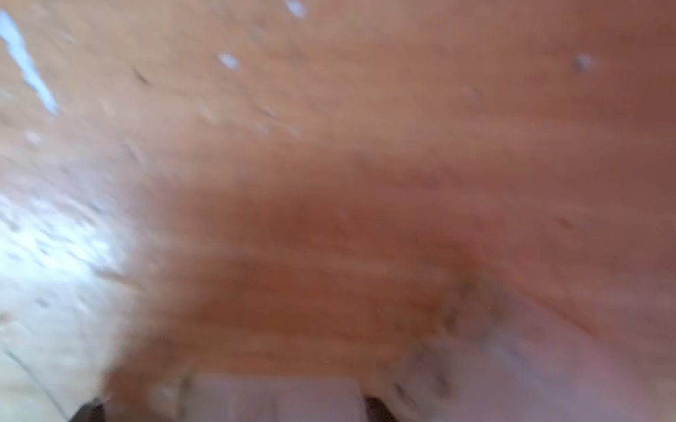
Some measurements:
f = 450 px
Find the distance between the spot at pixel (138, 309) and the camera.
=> Roughly 8.9 centimeters.
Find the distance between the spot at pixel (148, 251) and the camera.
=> Roughly 8.6 centimeters.
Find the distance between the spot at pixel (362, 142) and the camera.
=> Roughly 8.7 centimeters.
